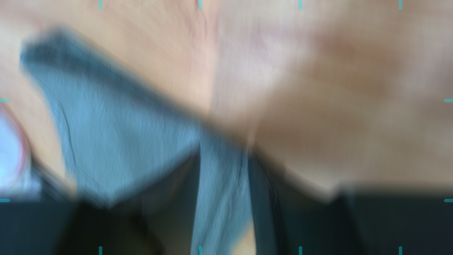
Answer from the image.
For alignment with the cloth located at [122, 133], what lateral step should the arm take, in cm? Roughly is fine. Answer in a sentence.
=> The off-center distance of the cloth located at [122, 133] from the gripper centerline is 10 centimetres left.
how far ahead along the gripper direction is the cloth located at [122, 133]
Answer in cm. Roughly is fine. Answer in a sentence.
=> To be level with the cloth located at [122, 133], the gripper must still advance 5 centimetres.
